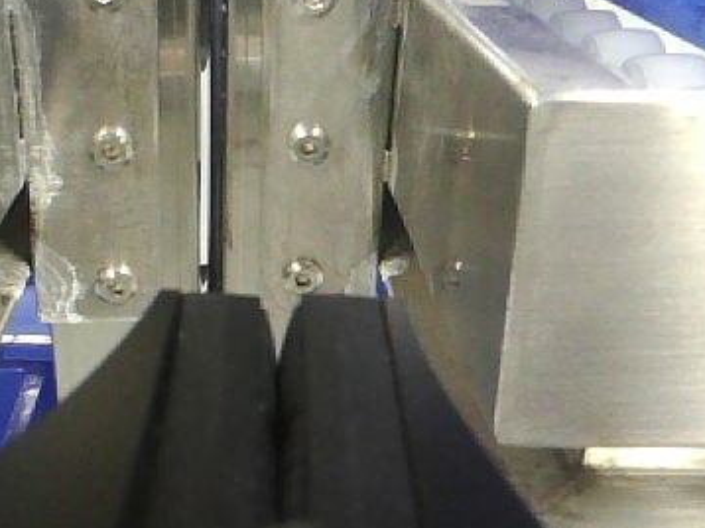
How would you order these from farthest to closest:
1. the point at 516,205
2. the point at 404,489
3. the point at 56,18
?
1. the point at 56,18
2. the point at 516,205
3. the point at 404,489

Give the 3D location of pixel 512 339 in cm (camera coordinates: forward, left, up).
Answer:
(17.2, -2.7, -1.3)

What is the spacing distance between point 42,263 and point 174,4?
0.089 metres

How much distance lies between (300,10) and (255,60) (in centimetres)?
2.1

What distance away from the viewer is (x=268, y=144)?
11.34 inches

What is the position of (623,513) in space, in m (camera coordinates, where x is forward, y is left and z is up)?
(0.209, -0.053, -0.049)

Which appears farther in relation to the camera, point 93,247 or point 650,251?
point 93,247

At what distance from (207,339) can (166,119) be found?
0.624ft

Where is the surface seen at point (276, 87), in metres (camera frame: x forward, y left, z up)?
(0.280, 0.022, 0.051)

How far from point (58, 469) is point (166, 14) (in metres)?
0.208

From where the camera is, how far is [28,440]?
76mm

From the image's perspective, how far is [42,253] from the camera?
286 millimetres

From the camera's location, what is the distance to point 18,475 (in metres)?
0.071

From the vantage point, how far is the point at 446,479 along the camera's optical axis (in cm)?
7.9

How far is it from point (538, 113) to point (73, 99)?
0.158m

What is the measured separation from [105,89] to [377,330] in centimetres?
18.9

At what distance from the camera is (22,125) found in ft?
0.872

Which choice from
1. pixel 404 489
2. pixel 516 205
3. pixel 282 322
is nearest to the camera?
pixel 404 489

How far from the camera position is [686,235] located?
167mm

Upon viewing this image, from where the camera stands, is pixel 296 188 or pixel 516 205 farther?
pixel 296 188

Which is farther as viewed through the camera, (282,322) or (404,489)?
(282,322)

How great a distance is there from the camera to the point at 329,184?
28.7 cm

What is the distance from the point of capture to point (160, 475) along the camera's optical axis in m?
0.077
